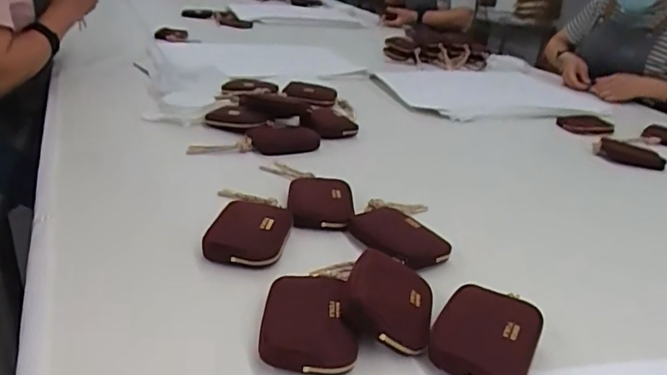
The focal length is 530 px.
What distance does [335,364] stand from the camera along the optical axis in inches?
16.78

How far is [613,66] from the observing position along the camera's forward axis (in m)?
1.448

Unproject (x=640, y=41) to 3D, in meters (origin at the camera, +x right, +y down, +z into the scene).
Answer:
(0.812, -0.387, 1.403)

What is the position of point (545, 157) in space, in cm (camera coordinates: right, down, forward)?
(40.6, -5.8, 101.6)

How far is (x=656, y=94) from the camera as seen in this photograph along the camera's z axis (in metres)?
1.476

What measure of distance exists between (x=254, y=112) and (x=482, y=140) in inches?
18.58

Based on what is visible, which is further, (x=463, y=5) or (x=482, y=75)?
(x=463, y=5)

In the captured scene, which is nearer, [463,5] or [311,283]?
[311,283]

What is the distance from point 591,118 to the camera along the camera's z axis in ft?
3.718

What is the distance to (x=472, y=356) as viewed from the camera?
0.430 m

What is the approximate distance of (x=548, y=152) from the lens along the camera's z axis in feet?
3.363

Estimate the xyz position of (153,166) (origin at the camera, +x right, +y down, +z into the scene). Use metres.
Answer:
(-0.289, -0.034, 0.851)

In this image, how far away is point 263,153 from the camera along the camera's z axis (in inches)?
32.05

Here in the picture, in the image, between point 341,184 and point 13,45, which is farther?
point 13,45

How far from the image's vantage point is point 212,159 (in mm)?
803

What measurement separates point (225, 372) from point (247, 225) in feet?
0.545

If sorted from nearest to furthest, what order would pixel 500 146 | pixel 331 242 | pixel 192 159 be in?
pixel 331 242 < pixel 192 159 < pixel 500 146

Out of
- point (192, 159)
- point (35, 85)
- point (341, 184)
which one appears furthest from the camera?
point (35, 85)

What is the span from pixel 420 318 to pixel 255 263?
6.87 inches

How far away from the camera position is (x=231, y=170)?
2.600 ft

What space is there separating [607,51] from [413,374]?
4.364 feet

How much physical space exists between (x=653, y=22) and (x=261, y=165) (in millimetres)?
1176

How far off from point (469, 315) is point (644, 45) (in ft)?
4.159
